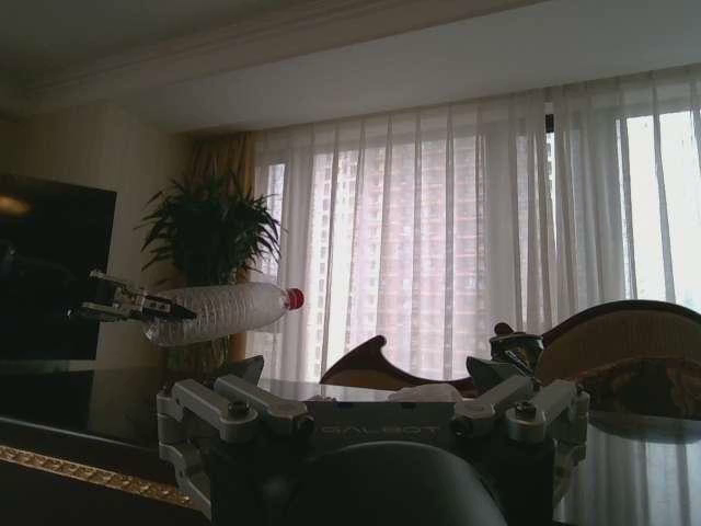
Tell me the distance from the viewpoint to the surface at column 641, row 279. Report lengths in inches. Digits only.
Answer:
84.8
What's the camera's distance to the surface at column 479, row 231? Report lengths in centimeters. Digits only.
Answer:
247.1
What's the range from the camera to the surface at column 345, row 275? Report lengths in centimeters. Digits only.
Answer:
272.9
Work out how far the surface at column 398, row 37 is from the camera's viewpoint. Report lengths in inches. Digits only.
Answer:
75.9
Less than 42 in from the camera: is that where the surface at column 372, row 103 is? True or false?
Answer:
false
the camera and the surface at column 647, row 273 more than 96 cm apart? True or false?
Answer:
true
